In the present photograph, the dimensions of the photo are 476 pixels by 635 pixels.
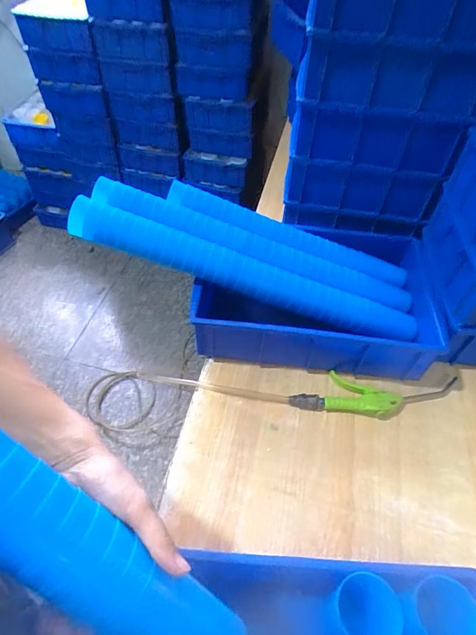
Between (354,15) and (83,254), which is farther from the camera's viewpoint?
(83,254)

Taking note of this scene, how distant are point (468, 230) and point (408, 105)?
0.233 m

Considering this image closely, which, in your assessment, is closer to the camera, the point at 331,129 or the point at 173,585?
the point at 173,585

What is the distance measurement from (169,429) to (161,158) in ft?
3.536

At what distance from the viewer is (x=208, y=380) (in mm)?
649

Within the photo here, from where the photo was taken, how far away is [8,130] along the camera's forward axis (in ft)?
5.567

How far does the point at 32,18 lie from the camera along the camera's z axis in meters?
1.387

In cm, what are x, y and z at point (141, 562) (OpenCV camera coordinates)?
(-6.9, 17.5, 27.9)

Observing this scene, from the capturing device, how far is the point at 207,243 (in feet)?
2.075

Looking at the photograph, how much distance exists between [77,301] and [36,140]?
710 mm

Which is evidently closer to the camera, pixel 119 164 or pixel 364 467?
pixel 364 467

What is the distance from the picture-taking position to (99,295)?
1.740m

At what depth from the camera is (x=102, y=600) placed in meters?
0.261

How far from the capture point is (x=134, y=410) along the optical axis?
140.3 centimetres

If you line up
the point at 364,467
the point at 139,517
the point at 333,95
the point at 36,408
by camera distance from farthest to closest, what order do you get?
the point at 333,95 > the point at 364,467 > the point at 36,408 > the point at 139,517

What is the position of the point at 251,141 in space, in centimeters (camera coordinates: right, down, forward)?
(5.9, -76.7, 170.9)

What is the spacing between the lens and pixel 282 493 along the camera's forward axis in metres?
0.548

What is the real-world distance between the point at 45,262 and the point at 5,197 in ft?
1.271

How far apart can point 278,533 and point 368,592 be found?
146mm

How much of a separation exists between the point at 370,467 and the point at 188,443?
0.272 m

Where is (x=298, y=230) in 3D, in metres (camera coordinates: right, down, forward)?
(0.115, -0.165, 0.743)

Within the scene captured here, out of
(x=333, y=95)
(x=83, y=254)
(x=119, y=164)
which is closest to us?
(x=333, y=95)

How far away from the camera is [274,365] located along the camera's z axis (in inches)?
26.34
